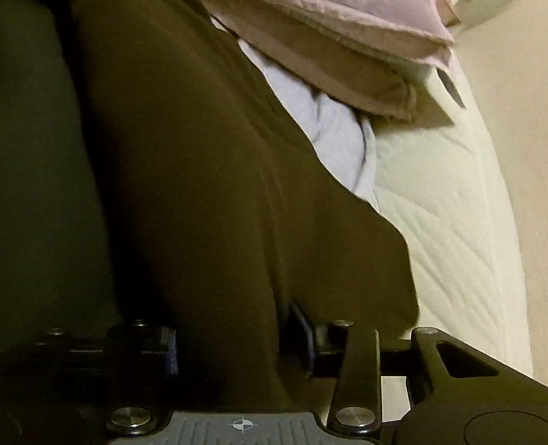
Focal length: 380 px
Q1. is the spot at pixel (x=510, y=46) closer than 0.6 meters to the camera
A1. no

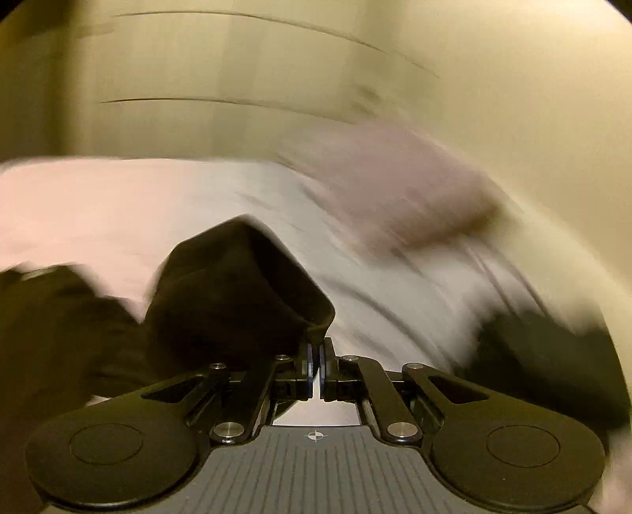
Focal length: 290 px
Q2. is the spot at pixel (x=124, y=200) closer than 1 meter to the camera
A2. yes

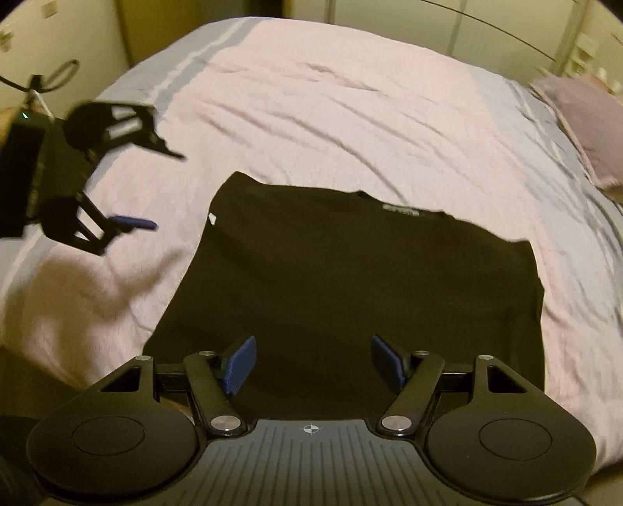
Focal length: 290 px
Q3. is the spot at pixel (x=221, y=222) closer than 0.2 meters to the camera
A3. no

